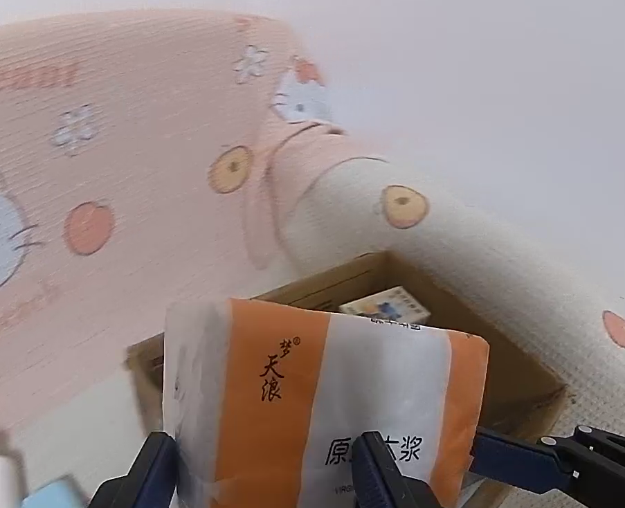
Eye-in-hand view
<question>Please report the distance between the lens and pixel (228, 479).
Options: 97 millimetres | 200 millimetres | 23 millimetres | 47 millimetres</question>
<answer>97 millimetres</answer>
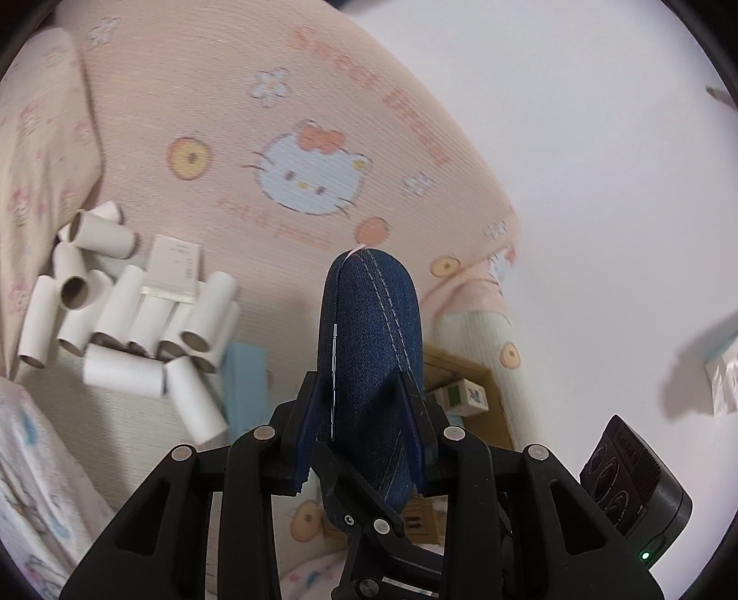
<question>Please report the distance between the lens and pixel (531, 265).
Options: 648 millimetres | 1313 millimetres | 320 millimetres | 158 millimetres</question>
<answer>648 millimetres</answer>
